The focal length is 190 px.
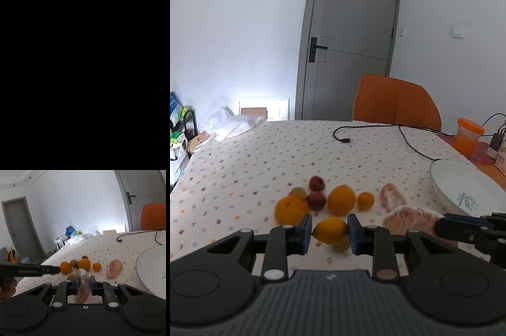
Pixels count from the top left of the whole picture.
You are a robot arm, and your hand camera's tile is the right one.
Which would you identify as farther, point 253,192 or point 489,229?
point 253,192

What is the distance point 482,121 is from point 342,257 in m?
1.099

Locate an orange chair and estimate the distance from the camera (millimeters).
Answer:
(395,103), 846 millimeters

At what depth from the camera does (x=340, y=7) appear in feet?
4.132

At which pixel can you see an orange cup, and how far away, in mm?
(467, 136), 506 mm

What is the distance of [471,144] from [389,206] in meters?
0.454

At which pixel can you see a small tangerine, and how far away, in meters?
[365, 200], 0.259 meters

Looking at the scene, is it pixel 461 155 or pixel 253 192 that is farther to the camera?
pixel 461 155

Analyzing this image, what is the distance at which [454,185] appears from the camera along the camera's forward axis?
33.9cm

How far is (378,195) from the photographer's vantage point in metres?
0.297

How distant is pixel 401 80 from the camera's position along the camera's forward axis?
845mm

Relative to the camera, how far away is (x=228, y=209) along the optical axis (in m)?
0.224

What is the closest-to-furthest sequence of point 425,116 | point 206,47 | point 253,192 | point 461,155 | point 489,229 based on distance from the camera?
point 489,229, point 253,192, point 461,155, point 425,116, point 206,47

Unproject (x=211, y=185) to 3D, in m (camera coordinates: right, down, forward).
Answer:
(-0.199, 0.027, 0.255)

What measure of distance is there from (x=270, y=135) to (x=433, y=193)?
14.88 inches

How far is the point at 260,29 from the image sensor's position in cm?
121.0

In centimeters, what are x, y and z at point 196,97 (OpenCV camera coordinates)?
(-129.4, -66.2, 132.8)

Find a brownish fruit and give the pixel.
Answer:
(297,192)

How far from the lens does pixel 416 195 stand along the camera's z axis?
1.018 ft

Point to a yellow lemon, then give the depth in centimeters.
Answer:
(330, 229), 13.7 centimeters

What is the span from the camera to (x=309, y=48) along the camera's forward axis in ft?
4.646

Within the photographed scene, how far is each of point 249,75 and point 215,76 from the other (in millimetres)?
324

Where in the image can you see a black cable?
[384, 126]
